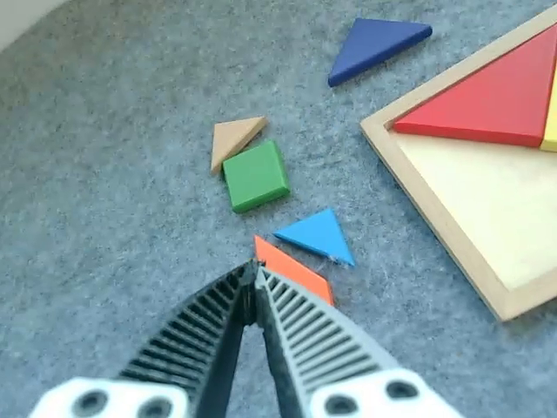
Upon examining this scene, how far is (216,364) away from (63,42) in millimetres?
387

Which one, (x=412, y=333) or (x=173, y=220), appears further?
(x=173, y=220)

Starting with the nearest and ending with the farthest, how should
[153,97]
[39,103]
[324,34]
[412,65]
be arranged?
[412,65] < [324,34] < [153,97] < [39,103]

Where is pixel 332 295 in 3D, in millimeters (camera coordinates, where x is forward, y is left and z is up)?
(197, -27, -42)

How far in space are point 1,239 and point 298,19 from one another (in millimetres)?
277

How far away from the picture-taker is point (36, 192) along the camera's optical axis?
0.308 m

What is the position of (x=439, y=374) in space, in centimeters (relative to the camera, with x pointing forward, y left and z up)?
(17.3, -7.1, -7.2)

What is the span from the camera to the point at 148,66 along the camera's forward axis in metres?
0.314

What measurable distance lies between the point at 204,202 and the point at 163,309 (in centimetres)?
6.9

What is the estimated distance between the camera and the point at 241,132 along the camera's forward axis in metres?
0.247

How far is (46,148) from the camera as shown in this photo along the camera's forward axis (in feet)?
1.057

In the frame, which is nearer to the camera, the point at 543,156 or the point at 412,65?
the point at 543,156

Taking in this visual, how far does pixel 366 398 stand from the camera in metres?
0.071

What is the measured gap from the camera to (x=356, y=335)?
8.9 centimetres

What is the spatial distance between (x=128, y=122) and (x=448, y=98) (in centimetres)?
22.3

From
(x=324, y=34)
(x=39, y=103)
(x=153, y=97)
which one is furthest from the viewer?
(x=39, y=103)

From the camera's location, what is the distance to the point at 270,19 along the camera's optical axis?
0.935ft

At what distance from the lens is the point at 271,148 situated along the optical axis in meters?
0.234

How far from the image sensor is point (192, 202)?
25.2cm

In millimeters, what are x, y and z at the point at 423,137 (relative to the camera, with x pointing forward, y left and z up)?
(211, -77, 40)

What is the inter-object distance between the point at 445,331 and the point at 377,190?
0.077m

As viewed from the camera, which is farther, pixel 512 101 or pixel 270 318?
pixel 512 101

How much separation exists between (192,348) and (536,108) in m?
0.191
